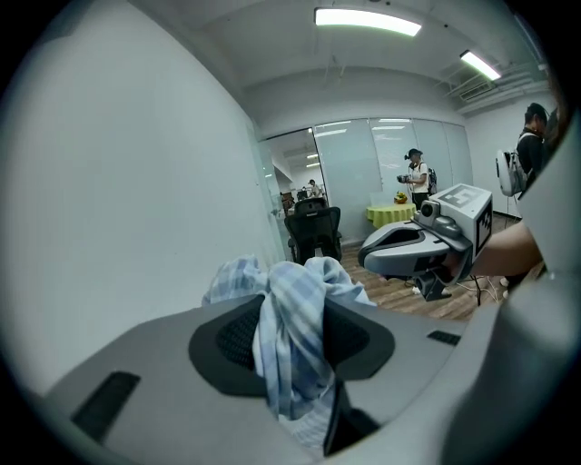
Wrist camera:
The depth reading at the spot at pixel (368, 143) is 6.9 ft.
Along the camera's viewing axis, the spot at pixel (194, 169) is 2.1 ft out.
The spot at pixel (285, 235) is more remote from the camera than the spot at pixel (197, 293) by 4.9 ft.
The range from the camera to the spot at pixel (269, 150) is 7.4 ft.
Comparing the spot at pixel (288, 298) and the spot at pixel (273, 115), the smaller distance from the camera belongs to the spot at pixel (288, 298).
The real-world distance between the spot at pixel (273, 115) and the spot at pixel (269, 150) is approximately 2.2 ft.
